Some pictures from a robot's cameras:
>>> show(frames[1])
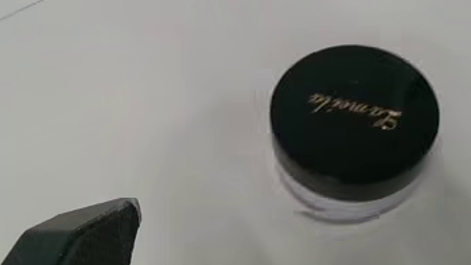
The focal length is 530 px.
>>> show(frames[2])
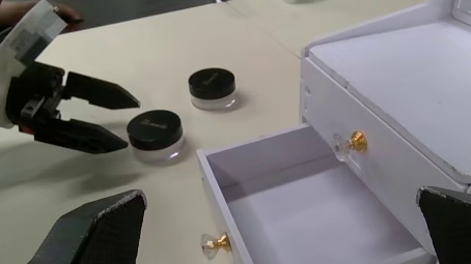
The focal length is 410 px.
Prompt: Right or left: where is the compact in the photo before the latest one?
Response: right

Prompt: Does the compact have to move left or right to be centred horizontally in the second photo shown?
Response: right

